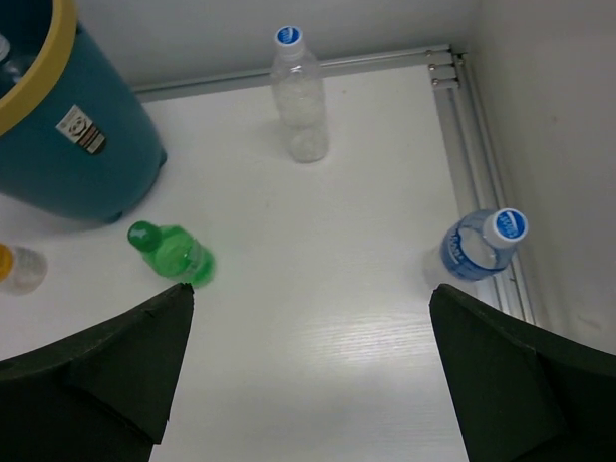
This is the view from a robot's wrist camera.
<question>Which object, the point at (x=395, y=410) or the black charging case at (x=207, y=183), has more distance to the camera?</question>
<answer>There isn't a black charging case in this view.</answer>
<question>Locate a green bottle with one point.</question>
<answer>(x=173, y=253)</answer>
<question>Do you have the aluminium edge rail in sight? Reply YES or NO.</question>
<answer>YES</answer>
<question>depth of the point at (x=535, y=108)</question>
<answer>It's 0.460 m away.</answer>
